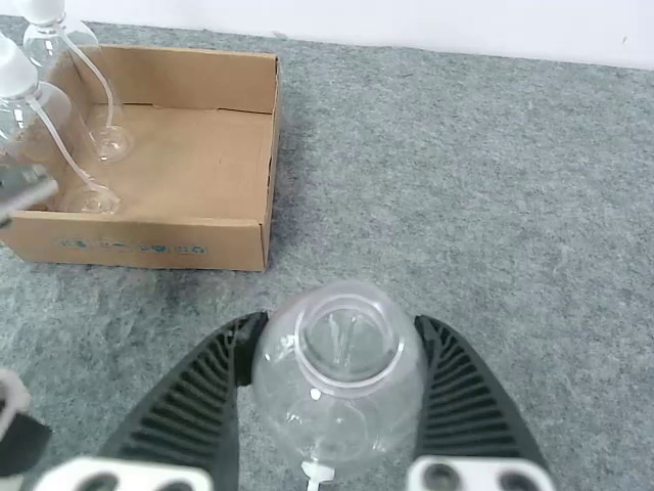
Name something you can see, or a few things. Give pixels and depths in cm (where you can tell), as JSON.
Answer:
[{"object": "cardboard box", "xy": [153, 243], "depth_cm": 27.1}, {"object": "clear uncapped bottle", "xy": [337, 384]}]

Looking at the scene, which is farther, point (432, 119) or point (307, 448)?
point (432, 119)

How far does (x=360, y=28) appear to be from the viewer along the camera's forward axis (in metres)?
0.420

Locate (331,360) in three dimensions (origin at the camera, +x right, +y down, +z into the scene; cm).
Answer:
(-0.1, 2.7, 10.9)

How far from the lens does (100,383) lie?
0.850 ft

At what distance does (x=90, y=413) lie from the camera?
250mm

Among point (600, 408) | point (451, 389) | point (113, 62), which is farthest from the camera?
point (113, 62)

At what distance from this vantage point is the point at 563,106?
1.335 feet

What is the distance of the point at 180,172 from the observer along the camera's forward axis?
0.339 meters

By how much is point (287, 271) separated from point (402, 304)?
0.077 m

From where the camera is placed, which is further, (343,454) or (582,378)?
(582,378)

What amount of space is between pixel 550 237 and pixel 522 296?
5.6 cm

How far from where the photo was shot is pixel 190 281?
0.295 metres

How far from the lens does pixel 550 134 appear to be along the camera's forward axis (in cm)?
38.6

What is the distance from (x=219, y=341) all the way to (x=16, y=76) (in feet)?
0.676

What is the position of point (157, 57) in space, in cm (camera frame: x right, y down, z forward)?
(-13.3, -14.1, 34.5)

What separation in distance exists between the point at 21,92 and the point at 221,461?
0.782 ft

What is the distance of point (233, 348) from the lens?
0.375 feet
